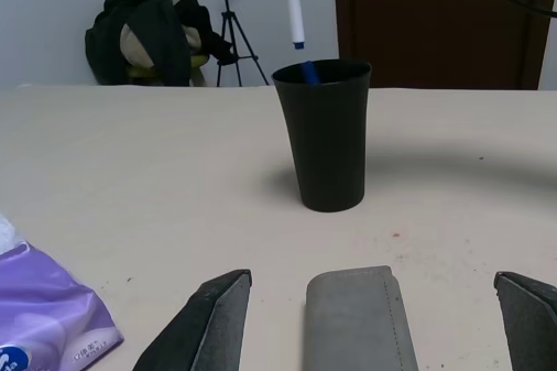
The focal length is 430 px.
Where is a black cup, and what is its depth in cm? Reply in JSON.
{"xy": [325, 132], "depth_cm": 33.5}
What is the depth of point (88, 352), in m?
0.25
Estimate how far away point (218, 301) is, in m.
0.10
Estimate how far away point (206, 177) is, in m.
0.47
